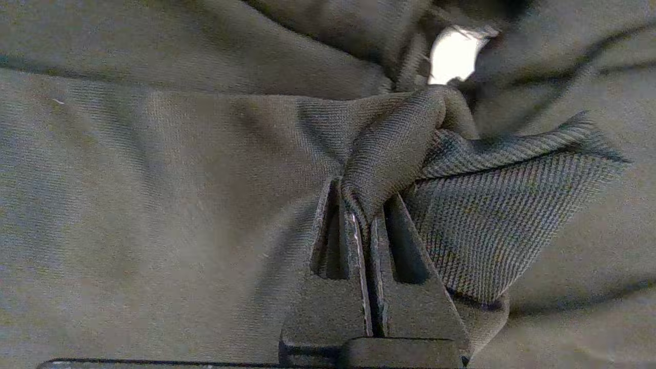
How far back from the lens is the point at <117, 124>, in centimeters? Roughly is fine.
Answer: ~13 cm.
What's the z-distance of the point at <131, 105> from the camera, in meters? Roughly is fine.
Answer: ~0.13 m.
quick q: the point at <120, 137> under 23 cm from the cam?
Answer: Yes.
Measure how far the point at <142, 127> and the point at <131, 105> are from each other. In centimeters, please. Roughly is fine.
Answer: ~1 cm.
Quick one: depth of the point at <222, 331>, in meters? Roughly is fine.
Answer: ~0.14 m.
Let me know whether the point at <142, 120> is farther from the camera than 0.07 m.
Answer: Yes.
